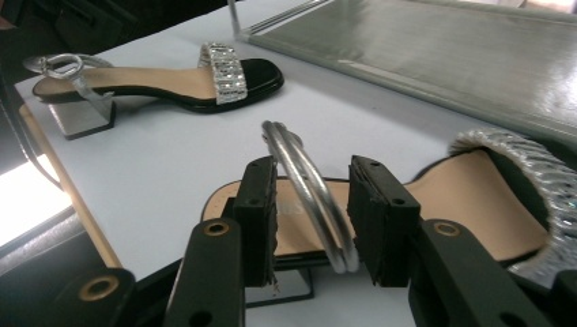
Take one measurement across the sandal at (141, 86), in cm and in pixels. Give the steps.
True size ≈ 22.9 cm
Opposite edges: (41, 99), (278, 70)
Size in the image = √((278 - 41)² + (99 - 70)²) = 239 px
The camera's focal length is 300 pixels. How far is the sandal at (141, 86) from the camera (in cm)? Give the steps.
Distance from the camera = focal length · true size / size in the image = 300 · 22.9 / 239 = 28.7 cm
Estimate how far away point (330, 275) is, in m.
0.176
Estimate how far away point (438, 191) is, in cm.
18.5
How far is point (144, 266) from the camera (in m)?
0.196
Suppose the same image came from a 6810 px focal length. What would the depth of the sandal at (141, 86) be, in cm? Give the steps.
Distance from the camera = focal length · true size / size in the image = 6810 · 22.9 / 239 = 652.5 cm
